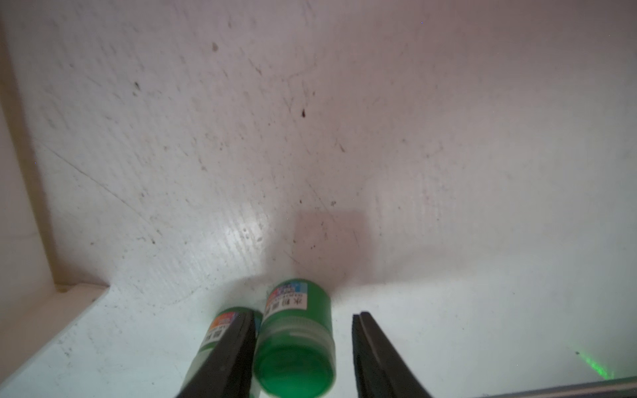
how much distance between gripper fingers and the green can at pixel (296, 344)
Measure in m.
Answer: 0.014 metres.
